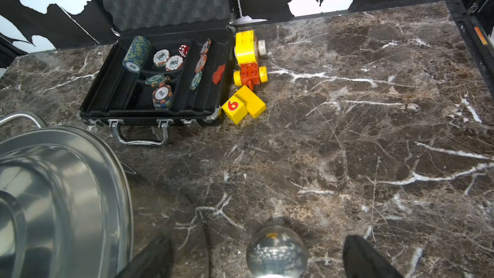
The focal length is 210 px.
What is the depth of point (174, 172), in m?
0.345
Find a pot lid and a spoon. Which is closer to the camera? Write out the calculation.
Pot lid: pixel (46, 211), depth ≈ 15.1 cm
Spoon: pixel (278, 251), depth ≈ 24.2 cm
Comparison: 15.1 < 24.2
Answer: pot lid
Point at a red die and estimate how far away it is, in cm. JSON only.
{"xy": [185, 48], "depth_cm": 44.0}
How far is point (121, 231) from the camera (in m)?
0.144
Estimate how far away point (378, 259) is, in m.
0.074
